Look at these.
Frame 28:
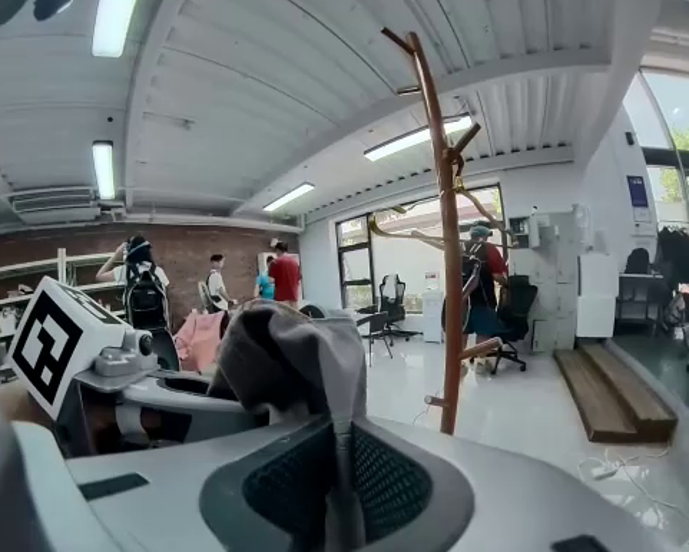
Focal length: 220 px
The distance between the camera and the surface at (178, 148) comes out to 6.9 ft.
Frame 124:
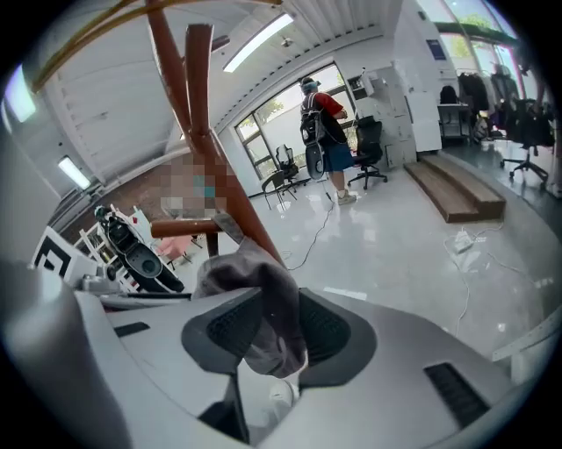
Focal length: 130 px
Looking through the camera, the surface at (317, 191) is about 8.6 ft away.
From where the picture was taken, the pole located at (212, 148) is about 0.4 ft away.
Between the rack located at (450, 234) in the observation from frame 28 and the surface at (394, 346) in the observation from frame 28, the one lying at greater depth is the surface at (394, 346) in the observation from frame 28.
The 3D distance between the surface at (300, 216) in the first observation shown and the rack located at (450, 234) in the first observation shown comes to 16.8 ft.
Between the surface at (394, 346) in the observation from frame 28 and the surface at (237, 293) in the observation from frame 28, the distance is 10.5 ft.
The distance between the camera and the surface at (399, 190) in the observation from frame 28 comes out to 12.7 ft.
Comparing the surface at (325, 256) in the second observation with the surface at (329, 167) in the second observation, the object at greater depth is the surface at (329, 167) in the second observation.
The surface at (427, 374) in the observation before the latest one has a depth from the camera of 7.1 ft.
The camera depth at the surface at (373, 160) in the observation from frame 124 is 5.9 ft.
